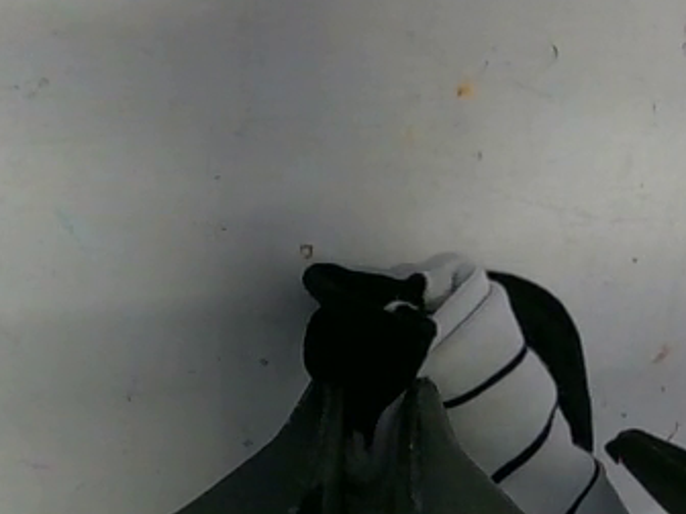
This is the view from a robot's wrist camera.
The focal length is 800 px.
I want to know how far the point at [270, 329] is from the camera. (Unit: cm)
~15.3 cm
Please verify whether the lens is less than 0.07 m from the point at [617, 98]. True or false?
False
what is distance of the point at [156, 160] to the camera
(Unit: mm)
~137 mm
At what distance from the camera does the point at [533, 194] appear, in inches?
~6.7 in
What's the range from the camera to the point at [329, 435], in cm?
~11.0 cm
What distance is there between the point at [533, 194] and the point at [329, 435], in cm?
~8.2 cm
